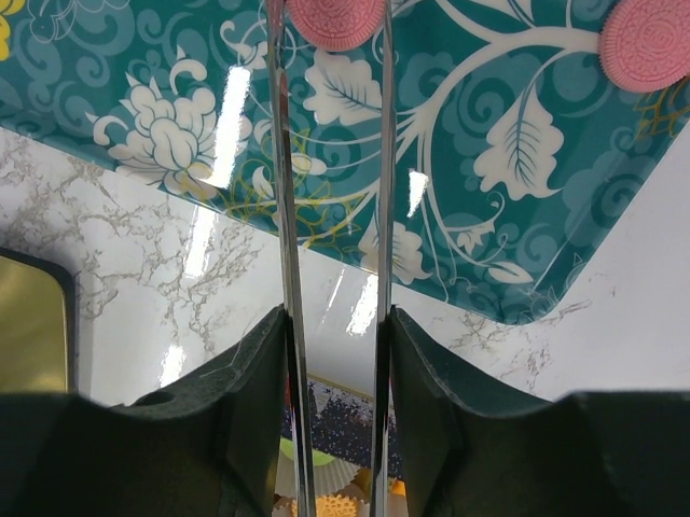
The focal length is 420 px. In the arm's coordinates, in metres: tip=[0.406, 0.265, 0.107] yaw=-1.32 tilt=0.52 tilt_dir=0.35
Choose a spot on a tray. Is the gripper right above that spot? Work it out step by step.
Tray: at (485, 215)
Where the gripper would land: (347, 243)
Error right in the picture: about 0.073 m
Error up in the picture: about 0.015 m
Picture right, in the arm's axes = (cos(yaw), sin(yaw)) = (cos(-1.32), sin(-1.32)) = (0.248, -0.969)
Picture up, in the arm's axes = (-sin(yaw), cos(yaw)) = (0.969, 0.248)
Move = error right * picture right + error up * picture up = 0.073 * (0.248, -0.969) + 0.015 * (0.969, 0.248) = (0.033, -0.067) m
Target = tip + move = (0.406, 0.265) + (0.033, -0.067) = (0.439, 0.198) m
Distance to move = sqrt(0.033^2 + (-0.067)^2) = 0.075 m
Lined up (within 0.02 m)? 0.075 >= 0.02, so no
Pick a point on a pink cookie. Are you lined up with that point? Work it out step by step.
Pink cookie: at (329, 24)
Where the gripper would land: (347, 243)
Error right in the picture: about -0.007 m
Error up in the picture: about 0.105 m
Picture right, in the arm's axes = (cos(yaw), sin(yaw)) = (cos(-1.32), sin(-1.32)) = (0.248, -0.969)
Picture up, in the arm's axes = (-sin(yaw), cos(yaw)) = (0.969, 0.248)
Move = error right * picture right + error up * picture up = -0.007 * (0.248, -0.969) + 0.105 * (0.969, 0.248) = (0.100, 0.033) m
Target = tip + move = (0.406, 0.265) + (0.100, 0.033) = (0.506, 0.298) m
Distance to move = sqrt(0.100^2 + 0.033^2) = 0.105 m
Lined up (within 0.02 m)? 0.105 >= 0.02, so no
